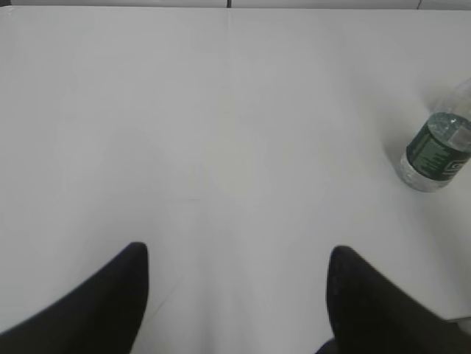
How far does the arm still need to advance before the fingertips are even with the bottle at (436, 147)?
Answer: about 23.5 cm
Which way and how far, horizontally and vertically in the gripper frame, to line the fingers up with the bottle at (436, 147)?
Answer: 18.7 cm to the right, 3.3 cm down
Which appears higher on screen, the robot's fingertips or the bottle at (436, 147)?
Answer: the bottle at (436, 147)
